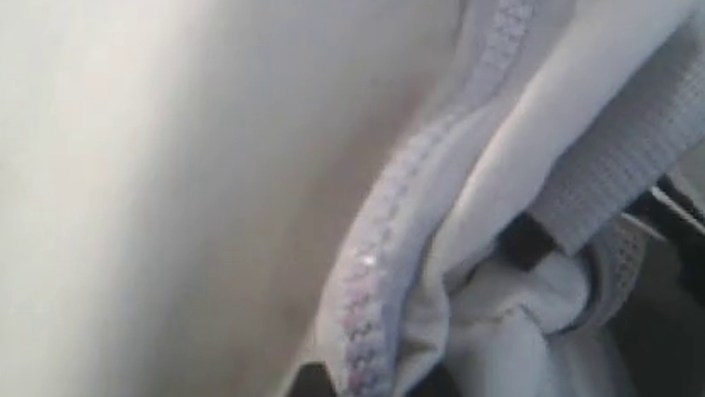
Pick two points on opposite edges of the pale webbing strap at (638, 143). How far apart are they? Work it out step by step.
Real size ≈ 1.2 cm
Edges: (605, 110), (665, 170)
Apparent size = √((665 − 605)² + (170 − 110)²) = 85 px
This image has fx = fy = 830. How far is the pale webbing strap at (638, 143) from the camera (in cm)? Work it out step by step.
Distance from the camera = focal length × real size ÷ apparent size = 830 × 1.2 ÷ 85 = 11.7 cm
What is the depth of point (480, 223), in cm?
10.9
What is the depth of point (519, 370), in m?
0.117
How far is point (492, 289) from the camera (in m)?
0.121
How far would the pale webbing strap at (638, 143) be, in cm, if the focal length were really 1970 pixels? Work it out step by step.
Distance from the camera = focal length × real size ÷ apparent size = 1970 × 1.2 ÷ 85 = 27.8 cm
